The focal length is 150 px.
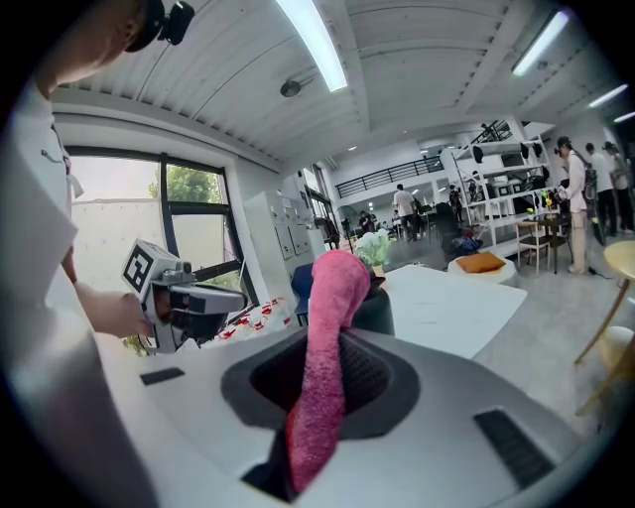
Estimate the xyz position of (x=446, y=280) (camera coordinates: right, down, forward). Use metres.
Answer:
(0.562, 0.129, 0.560)

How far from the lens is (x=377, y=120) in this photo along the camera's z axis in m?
2.071

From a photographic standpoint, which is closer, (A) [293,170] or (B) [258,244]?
(B) [258,244]

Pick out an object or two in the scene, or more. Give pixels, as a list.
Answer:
- cloth [325, 357]
- kettle [375, 310]

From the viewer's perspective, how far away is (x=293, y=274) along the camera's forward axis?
75.98 inches

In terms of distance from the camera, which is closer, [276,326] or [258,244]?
[276,326]

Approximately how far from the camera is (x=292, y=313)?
187.0 centimetres

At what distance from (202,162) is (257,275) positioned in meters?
1.816

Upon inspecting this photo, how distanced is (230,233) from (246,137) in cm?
151.1

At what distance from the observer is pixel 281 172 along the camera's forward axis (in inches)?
114.05

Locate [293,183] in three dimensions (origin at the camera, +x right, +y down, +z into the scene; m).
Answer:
(-0.738, -1.716, 3.497)

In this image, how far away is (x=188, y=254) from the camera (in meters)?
1.442

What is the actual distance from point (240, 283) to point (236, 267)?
26.7 centimetres

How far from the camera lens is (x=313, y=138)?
235.1 cm

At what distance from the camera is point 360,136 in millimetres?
2233

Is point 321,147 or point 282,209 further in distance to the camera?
point 321,147

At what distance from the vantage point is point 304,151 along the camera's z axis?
8.640 feet

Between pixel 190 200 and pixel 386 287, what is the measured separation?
2332 millimetres
